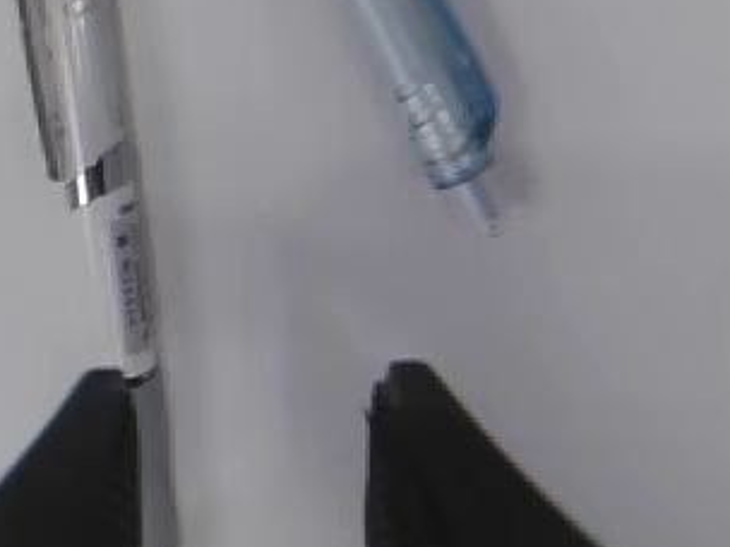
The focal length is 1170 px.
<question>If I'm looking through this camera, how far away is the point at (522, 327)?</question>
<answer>About 0.214 metres</answer>
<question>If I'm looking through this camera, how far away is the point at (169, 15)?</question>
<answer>About 0.198 metres</answer>
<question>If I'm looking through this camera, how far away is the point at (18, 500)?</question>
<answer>About 0.091 metres</answer>
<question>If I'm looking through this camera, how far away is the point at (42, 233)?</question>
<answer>About 0.211 metres</answer>
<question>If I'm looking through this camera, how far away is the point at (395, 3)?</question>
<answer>About 0.189 metres</answer>
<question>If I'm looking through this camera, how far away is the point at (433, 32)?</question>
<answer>About 0.191 metres</answer>
